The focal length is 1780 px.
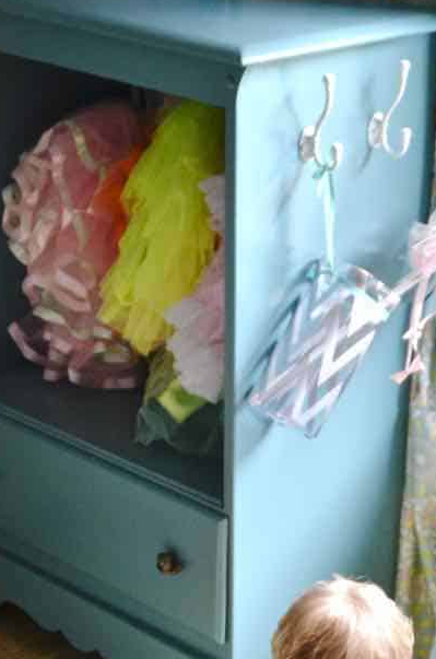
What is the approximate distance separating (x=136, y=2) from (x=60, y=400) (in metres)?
0.65

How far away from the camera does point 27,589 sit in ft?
9.16

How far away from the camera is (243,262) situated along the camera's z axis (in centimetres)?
232

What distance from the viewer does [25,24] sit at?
253 cm

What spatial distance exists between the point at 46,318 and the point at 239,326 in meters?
0.54

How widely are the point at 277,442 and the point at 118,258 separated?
1.23 feet

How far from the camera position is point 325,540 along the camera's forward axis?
2.58 metres

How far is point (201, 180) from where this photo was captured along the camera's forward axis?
8.02 ft

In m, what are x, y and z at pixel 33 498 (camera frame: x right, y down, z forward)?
(-0.29, 0.26, 2.77)

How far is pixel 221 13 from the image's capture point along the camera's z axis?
2438 millimetres

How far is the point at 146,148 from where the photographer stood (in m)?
2.63

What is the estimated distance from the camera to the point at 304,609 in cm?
198

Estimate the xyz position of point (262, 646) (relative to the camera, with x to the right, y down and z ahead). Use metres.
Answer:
(0.06, 0.46, 2.54)

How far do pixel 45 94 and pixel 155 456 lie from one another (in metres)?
0.64

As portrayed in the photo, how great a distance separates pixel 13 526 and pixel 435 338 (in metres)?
0.75

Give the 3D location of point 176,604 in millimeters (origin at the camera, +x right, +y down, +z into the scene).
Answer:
(-60, 397, 2549)

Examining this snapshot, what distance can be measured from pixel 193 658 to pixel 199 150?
0.72 metres

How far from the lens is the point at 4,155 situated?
2.82 m
